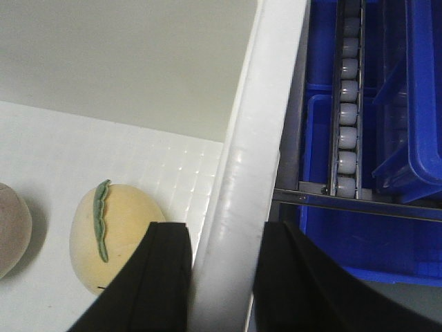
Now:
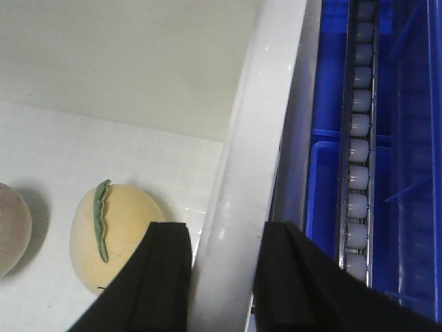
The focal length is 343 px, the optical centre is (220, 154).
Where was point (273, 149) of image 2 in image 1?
moved
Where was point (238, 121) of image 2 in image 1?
moved
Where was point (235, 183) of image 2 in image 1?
moved
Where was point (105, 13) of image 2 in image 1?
out of view
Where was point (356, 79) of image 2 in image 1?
[345, 45]
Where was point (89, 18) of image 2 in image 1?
out of view
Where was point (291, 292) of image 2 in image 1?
on the gripper
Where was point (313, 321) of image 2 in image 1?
on the gripper
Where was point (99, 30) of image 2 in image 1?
out of view
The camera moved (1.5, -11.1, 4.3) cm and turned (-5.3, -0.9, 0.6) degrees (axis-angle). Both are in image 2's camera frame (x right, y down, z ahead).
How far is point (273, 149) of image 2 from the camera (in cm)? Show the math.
Match in image 1: it moved, so can't triangulate
Estimated depth ≈ 10.7 cm
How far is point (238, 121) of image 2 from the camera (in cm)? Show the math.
Match in image 1: it moved, so can't triangulate
Estimated depth ≈ 11.0 cm
